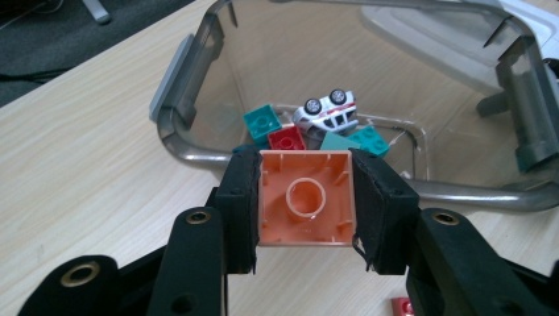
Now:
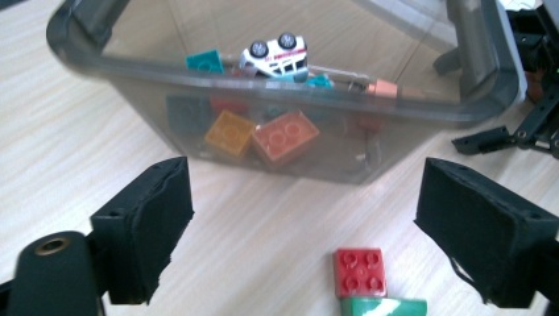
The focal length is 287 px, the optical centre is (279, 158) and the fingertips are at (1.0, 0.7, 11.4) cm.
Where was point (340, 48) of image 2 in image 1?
[383, 91]
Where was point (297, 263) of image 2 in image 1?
[359, 308]
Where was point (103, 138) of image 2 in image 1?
[172, 188]
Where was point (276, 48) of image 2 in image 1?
[328, 103]
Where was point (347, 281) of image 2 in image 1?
out of view
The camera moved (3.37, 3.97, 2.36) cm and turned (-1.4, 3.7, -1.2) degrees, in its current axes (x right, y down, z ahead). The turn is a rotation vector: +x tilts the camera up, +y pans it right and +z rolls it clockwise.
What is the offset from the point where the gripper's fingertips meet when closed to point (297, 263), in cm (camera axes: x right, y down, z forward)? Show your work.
In image 1: (359, 308)
Lens distortion: small
Without the rotation = (359, 308) rotated by (1.4, -3.7, 1.2) degrees = (336, 298)
Disparity in x = 336 − 297 = 39 px
Pixels from centre = 336 − 279 = 57 px
Depth = (focal length × move right − pixels from centre × move ahead) ÷ disparity = (287 × 3.37 − 57 × 2.36) ÷ 39 = (967.19 − 134.52) ÷ 39 = 832.67 ÷ 39 = 21.4 cm
Right of the camera = (x − centre x) × depth ÷ focal length = (297 − 279) × 21.4 ÷ 287 = 1.3 cm
Down from the camera = (y − centre y) × depth ÷ focal length = (263 − 158) × 21.4 ÷ 287 = 7.8 cm
Offset = (right, down, depth) − fingertips = (1.3, 7.8, 21.4) − (1.0, 0.7, 11.4) = (0.3, 7.1, 10.0) cm
Would closing now pinch that exact spot? no
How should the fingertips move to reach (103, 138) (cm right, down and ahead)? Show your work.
In image 1: (172, 188)
Lens distortion: small
Without the rotation = (172, 188) rotated by (1.4, -3.7, 1.2) degrees = (150, 179)
Disparity in x = 150 − 103 = 47 px
Pixels from centre = 150 − 279 = -129 px
Depth = (focal length × move right − pixels from centre × move ahead) ÷ disparity = (287 × 3.37 − (-129) × 2.36) ÷ 47 = (967.19 − (-304.44)) ÷ 47 = 1271.63 ÷ 47 = 27.1 cm
Right of the camera ≈ -16.8 cm
Down from the camera ≈ -1.8 cm
Offset = (right, down, depth) − fingertips = (-16.8, -1.8, 27.1) − (1.0, 0.7, 11.4) = (-17.8, -2.5, 15.7) cm
Would closing now pinch that exact spot? no
